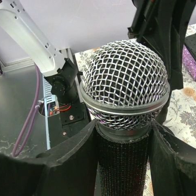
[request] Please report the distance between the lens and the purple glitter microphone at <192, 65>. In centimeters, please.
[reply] 58.2 cm
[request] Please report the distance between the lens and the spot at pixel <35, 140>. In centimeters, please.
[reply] 54.5 cm
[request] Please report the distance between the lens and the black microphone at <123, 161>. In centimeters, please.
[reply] 11.2 cm
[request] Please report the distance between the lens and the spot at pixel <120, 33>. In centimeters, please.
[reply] 81.6 cm
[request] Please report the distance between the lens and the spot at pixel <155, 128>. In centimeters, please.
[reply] 11.1 cm
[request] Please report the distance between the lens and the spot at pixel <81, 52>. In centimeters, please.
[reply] 80.0 cm
